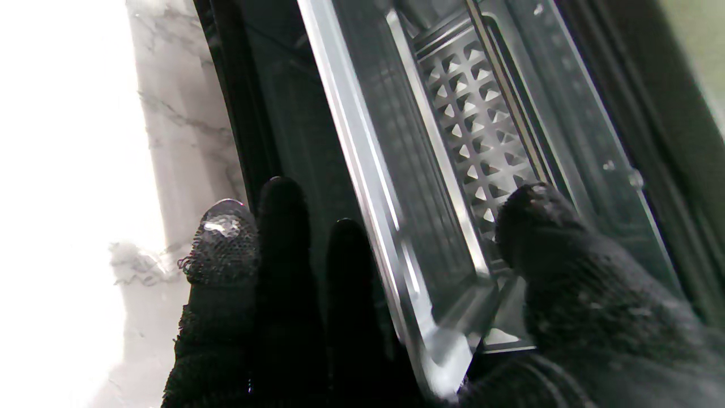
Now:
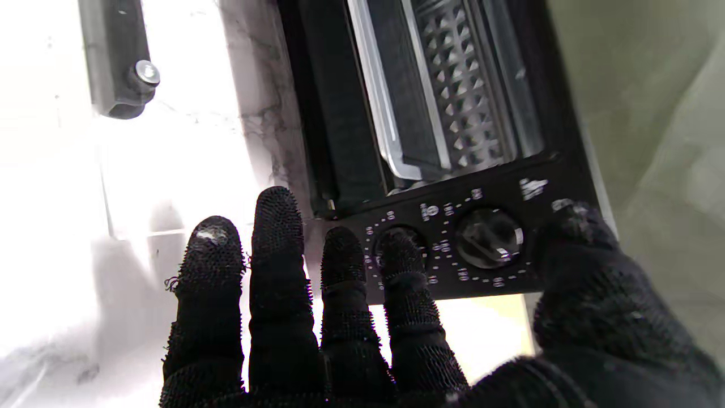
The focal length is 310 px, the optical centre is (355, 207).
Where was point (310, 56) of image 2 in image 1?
[273, 140]
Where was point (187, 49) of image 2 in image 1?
[61, 169]
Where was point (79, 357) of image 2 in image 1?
out of view
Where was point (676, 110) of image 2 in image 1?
out of view
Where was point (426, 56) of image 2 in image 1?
[436, 106]
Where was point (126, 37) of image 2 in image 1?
out of view
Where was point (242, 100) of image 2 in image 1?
[169, 222]
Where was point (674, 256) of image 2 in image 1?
out of view
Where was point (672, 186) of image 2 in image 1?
out of view
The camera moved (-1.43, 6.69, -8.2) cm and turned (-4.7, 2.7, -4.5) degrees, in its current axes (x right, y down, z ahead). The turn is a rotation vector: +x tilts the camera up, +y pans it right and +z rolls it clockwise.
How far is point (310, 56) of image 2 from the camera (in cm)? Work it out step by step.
Match in image 1: (273, 140)
Lens distortion: small
Without the rotation = (273, 140) rotated by (4.7, -2.7, 4.5) degrees = (262, 105)
Parallax in y = 105 - 56 = 49 px
Pixels from centre = 105 - 207 = -102 px
Depth = (focal length * move down - pixels from centre * move ahead) / parallax = (310 * 6.69 - (-102) * (-8.2)) / 49 = (2073.9 - 836.4) / 49 = 1237.5 / 49 = 25.3 cm
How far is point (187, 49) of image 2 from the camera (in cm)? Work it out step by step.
Match in image 1: (61, 169)
Lens distortion: small
Without the rotation = (61, 169) rotated by (4.7, -2.7, 4.5) degrees = (32, 115)
Parallax in x = 32 - 187 = -155 px
Pixels from centre = 32 - 355 = -323 px
Depth = (focal length * move right - pixels from centre * move ahead) / parallax = (310 * (-1.43) - (-323) * (-8.2)) / (-155) = (-443.3 - 2648.6) / (-155) = -3091.9 / (-155) = 19.9 cm
